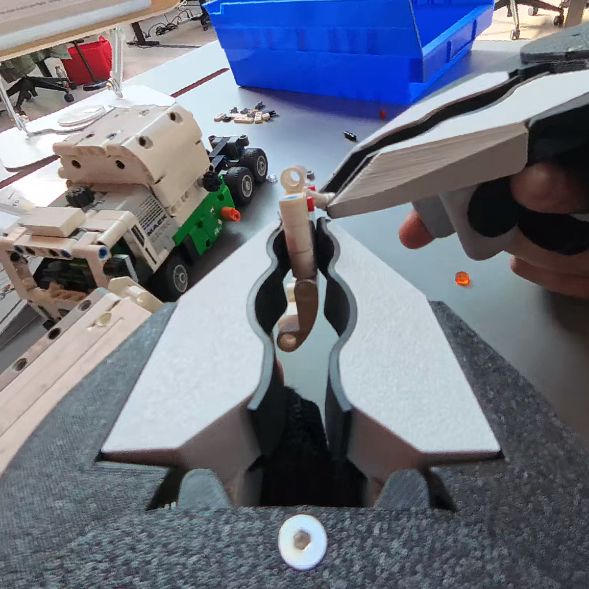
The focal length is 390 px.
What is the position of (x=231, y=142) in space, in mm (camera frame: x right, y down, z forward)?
(-54, -134, 337)

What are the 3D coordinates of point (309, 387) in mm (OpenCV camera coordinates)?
(8, 45, 203)

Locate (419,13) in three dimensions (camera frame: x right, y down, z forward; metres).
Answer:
(0.171, -0.385, 0.504)

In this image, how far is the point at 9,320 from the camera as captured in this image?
0.267 meters

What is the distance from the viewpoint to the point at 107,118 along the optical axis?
0.243m

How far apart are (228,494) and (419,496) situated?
0.092 feet

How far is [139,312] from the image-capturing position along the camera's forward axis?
0.551 feet

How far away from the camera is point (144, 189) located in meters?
0.224

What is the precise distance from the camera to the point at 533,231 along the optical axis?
0.149 m

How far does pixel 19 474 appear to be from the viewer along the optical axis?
0.211ft

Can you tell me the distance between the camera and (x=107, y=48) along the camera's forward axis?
3278 millimetres

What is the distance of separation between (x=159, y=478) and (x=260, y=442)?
0.018 m

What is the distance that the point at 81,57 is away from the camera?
318.6 cm

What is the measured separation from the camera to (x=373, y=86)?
416mm
